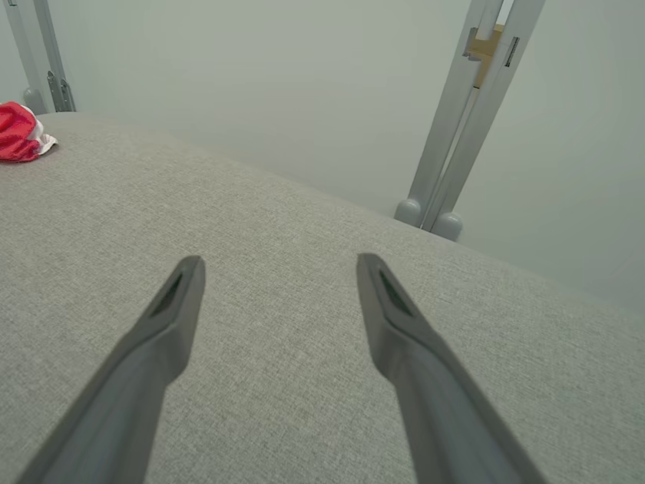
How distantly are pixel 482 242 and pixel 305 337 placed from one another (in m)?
0.494

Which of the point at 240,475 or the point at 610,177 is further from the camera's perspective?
the point at 610,177

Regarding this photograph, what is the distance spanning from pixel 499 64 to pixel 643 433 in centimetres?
44.1

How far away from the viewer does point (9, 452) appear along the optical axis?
0.529ft

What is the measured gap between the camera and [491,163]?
58.5 centimetres

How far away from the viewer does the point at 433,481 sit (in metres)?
0.066

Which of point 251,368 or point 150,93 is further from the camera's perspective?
point 150,93

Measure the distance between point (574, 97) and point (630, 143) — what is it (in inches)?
3.34

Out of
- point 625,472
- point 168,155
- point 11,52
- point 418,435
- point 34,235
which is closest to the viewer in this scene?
point 418,435

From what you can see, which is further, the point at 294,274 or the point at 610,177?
the point at 610,177

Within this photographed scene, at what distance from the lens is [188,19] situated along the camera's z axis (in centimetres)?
67.3

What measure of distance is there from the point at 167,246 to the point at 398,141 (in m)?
0.449

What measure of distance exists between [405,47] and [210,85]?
38.5 centimetres

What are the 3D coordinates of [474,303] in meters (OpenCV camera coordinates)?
(0.110, 0.046, 0.300)

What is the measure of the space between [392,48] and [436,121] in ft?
0.408

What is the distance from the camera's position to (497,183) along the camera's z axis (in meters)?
0.596

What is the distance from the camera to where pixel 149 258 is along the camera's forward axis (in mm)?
271

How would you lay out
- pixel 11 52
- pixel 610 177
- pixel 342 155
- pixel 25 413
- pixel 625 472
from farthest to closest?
1. pixel 11 52
2. pixel 342 155
3. pixel 610 177
4. pixel 625 472
5. pixel 25 413

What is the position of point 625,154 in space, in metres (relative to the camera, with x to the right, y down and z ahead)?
(0.369, -0.107, 0.510)

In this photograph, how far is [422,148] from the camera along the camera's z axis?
2.021ft

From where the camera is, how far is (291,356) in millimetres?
229

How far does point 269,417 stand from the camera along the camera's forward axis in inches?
7.81

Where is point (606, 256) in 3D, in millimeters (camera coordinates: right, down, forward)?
(392, 19, 581)
